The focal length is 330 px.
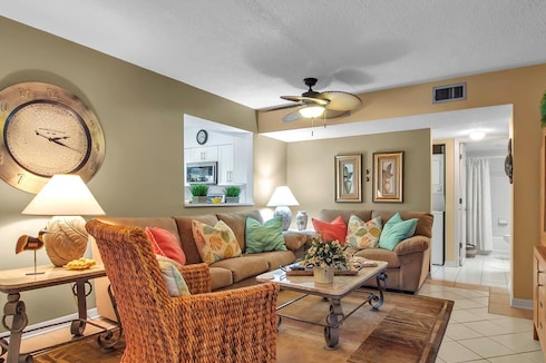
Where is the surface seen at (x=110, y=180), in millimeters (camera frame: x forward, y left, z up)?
(3327, 1577, -3)

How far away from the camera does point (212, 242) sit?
3.50 meters

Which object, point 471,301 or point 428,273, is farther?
point 428,273

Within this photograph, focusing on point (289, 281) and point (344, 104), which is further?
point (344, 104)

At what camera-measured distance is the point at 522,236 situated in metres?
3.31

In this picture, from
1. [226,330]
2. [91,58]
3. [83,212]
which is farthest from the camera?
[91,58]

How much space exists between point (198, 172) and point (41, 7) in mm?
3887

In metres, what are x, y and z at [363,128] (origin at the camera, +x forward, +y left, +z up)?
(4.71, -1.33, 0.76)

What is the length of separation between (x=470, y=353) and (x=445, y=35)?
2546 millimetres

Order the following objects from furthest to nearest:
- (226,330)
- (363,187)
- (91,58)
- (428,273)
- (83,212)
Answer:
1. (363,187)
2. (428,273)
3. (91,58)
4. (83,212)
5. (226,330)

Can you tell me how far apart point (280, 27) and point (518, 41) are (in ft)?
6.97

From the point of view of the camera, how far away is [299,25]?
8.83 feet

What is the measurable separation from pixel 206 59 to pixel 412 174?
10.8 feet

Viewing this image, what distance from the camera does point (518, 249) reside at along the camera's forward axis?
3.30 m

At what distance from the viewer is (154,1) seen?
8.02ft

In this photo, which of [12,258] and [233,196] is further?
[233,196]

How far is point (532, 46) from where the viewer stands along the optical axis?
115 inches

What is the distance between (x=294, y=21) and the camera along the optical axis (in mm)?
2646

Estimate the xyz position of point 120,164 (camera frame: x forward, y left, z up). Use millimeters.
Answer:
(3418, 1518, 165)

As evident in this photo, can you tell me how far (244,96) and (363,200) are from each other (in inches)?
97.5

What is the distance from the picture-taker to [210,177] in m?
6.08

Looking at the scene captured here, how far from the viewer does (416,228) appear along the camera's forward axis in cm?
418

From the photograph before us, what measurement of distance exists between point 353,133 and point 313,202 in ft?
4.62
